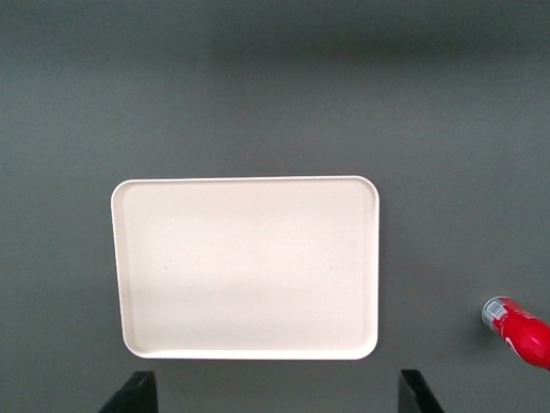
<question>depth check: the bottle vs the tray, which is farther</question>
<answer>The tray.</answer>
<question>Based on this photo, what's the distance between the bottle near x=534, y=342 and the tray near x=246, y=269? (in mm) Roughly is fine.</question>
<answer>374 millimetres.</answer>
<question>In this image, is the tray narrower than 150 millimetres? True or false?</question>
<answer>False.</answer>
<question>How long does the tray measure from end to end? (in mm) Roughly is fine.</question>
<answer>380 millimetres.</answer>
